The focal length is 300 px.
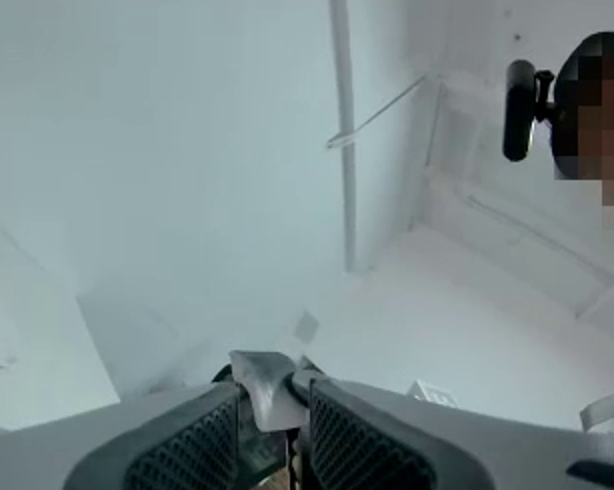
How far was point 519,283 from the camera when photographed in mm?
2392

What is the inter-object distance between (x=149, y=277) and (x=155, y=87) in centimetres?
68.9

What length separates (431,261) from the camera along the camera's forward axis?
8.504ft

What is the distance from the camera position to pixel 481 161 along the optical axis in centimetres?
215.1

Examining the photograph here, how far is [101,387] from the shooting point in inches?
23.75

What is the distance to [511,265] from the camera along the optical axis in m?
2.404

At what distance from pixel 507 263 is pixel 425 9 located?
209.3 cm

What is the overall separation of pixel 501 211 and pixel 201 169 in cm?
232.3

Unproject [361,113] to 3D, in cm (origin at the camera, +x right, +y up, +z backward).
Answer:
(27.7, 65.6, -142.7)

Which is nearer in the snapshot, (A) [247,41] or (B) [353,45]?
(A) [247,41]

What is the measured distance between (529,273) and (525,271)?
38 mm

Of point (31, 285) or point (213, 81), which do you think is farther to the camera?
point (213, 81)

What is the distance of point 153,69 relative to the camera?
0.701 m

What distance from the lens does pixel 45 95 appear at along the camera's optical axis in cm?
52.9

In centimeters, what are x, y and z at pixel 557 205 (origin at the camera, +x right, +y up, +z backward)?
(185.1, 27.5, -191.0)

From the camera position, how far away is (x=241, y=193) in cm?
120.5

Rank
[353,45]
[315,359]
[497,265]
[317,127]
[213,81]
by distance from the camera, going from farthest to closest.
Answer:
[497,265], [315,359], [317,127], [353,45], [213,81]

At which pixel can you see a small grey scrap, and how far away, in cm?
(261,383), 24.5 cm
